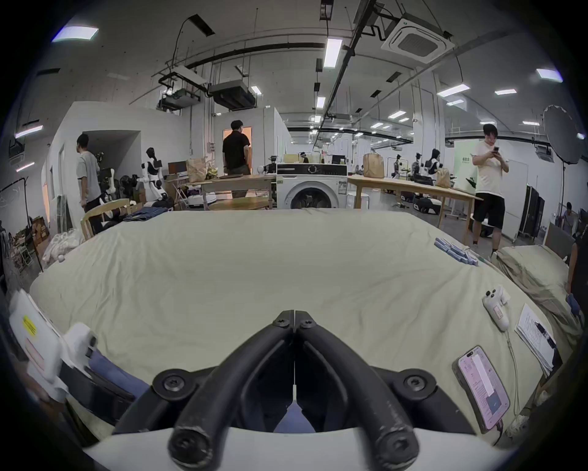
sensor-to-spot at [287, 239] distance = 589 millimetres
depth of the spot at [166, 229] = 694 millimetres
line length the spot at [166, 229] to the spot at [148, 177] = 3393 millimetres
the spot at [420, 291] camera depth = 314 millimetres
